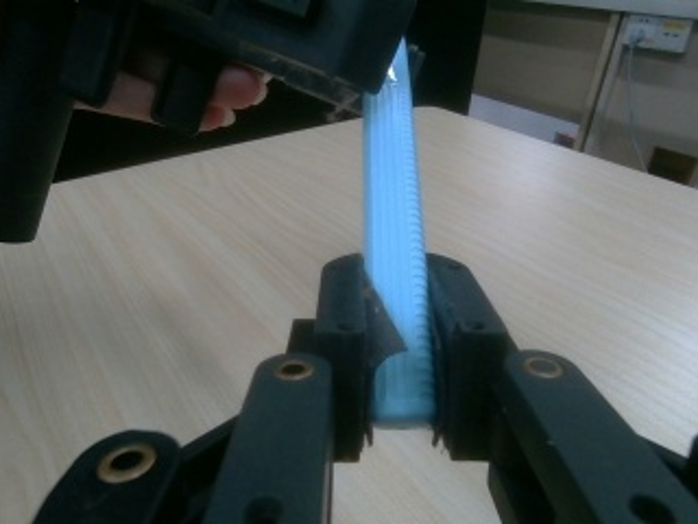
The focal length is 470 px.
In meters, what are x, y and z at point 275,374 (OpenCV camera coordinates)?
(-0.011, 0.016, 0.069)

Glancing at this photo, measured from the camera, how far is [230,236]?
338 mm

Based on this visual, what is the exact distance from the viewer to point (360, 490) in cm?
18.2

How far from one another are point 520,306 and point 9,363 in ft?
0.900

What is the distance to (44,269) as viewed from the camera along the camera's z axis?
0.983 feet

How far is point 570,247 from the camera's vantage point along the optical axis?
33.3 cm

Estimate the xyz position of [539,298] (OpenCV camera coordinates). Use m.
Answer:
(0.115, 0.022, 0.285)

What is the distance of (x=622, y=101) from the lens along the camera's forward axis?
1.454m

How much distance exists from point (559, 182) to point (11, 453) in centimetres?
43.4

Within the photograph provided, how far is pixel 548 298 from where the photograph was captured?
285 mm

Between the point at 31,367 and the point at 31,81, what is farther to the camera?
the point at 31,367

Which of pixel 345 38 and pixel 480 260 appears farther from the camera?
pixel 480 260

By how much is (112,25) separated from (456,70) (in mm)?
1347

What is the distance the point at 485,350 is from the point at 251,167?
0.400 m

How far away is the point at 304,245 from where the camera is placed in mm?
329

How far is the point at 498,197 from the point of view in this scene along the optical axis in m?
0.398

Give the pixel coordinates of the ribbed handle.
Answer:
[393,271]

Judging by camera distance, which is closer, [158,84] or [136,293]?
[158,84]
